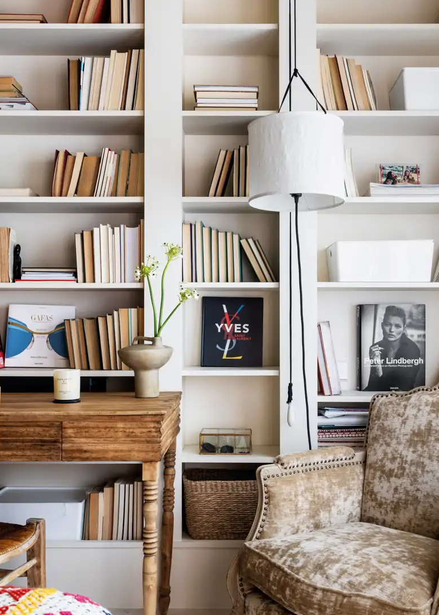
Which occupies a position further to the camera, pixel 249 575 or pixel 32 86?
pixel 32 86

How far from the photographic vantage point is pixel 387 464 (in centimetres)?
225

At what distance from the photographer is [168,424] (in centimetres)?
222

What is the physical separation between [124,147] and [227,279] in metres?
0.76

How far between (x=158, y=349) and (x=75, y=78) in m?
1.20

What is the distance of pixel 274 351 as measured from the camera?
287cm

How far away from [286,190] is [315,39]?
3.10 ft

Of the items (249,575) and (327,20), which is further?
(327,20)

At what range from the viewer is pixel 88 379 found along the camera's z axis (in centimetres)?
272

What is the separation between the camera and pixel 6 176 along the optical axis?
2.94 m

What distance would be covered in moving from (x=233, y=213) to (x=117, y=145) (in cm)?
58

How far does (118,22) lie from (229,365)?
4.78 ft

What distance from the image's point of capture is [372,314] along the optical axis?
281cm

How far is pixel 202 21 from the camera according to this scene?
2922 mm

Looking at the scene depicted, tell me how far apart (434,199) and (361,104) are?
0.49m

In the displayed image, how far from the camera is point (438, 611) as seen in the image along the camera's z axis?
162cm

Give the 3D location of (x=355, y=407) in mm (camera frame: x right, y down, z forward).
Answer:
(557, 407, 2695)

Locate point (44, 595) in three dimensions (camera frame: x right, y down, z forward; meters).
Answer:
(-0.26, 0.44, 1.03)

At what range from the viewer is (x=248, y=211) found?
2.85 m

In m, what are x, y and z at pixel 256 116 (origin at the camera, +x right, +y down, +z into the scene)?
(0.15, -0.75, 2.63)
